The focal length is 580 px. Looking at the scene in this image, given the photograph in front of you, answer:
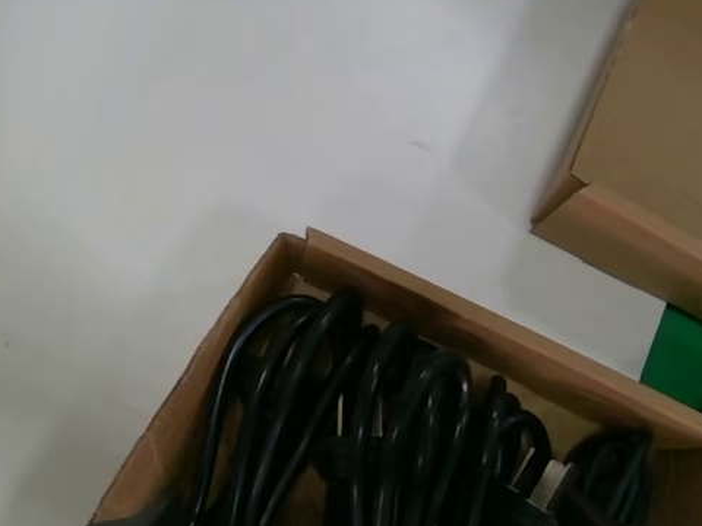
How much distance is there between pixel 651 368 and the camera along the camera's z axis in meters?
0.271

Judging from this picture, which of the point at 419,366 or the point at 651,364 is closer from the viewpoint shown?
the point at 419,366

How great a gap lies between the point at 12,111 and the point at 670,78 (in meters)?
0.345

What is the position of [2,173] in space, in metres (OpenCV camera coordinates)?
(-0.169, -0.044, 0.273)

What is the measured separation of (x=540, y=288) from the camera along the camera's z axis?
0.276 m

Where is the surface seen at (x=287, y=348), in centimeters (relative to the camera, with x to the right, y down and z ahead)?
(-2.5, 3.4, 22.6)

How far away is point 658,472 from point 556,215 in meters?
0.116

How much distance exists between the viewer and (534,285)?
0.906 ft

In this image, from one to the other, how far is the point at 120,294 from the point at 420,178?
154mm

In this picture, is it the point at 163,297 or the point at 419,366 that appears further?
the point at 163,297

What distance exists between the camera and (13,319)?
0.834 ft

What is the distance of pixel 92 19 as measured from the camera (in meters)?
0.299

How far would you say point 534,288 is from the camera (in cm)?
27.6

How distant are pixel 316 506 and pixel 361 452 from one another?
0.181 ft

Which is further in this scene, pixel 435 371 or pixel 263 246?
pixel 263 246

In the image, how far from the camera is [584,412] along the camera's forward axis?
0.805ft

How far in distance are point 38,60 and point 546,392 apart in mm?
296

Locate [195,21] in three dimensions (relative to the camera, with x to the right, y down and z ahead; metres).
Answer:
(-0.083, -0.129, 0.303)

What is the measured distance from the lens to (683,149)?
0.985 feet

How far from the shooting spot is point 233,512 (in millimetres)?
210

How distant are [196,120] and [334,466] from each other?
0.599ft
